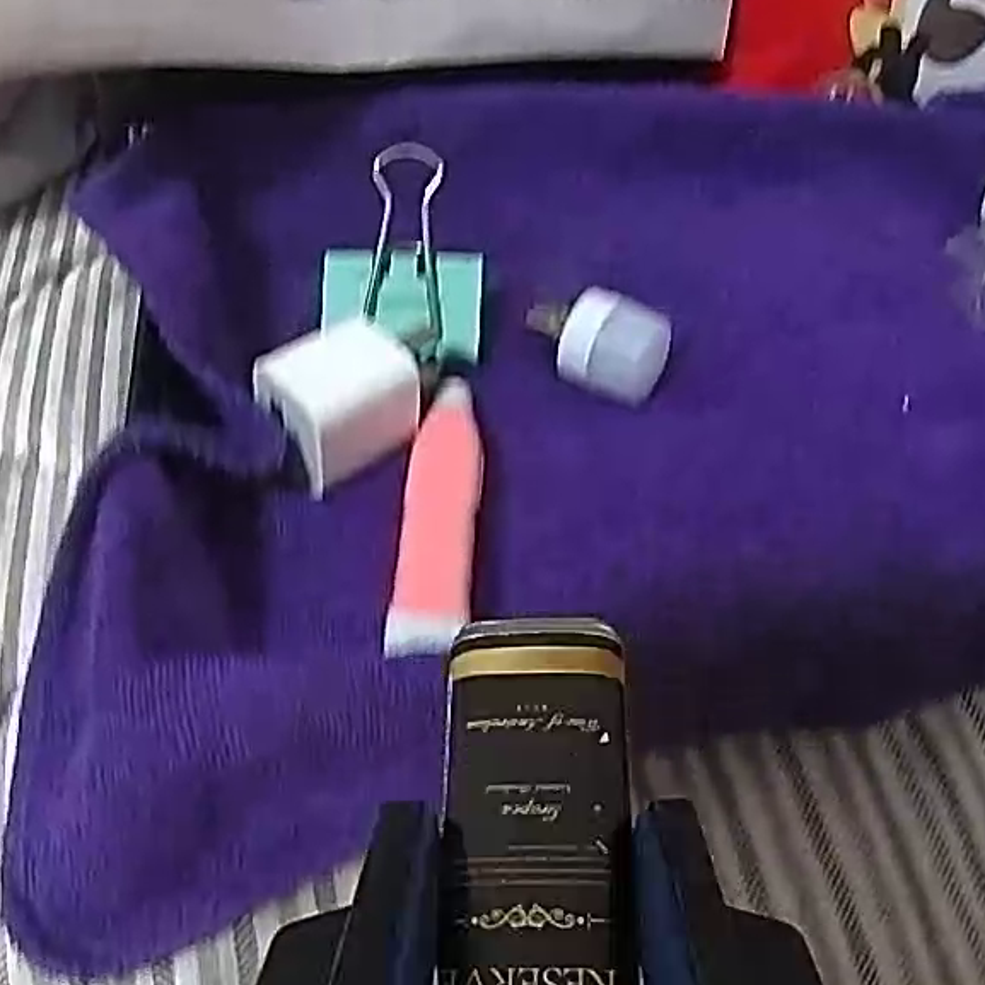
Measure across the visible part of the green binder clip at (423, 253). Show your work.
Actual span ≈ 3.8 cm
Endpoints: (334, 250), (480, 256)
Apparent span = √((480 − 334)² + (256 − 250)²) = 146 px
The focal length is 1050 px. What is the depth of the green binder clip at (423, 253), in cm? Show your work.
Distance = focal length × actual span ÷ apparent span = 1050 × 3.8 ÷ 146 = 27.3 cm
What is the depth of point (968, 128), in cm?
33.4
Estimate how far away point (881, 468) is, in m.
0.258
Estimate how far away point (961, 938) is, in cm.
18.4
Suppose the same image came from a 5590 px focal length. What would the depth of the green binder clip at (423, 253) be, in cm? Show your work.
Distance = focal length × actual span ÷ apparent span = 5590 × 3.8 ÷ 146 = 145.5 cm
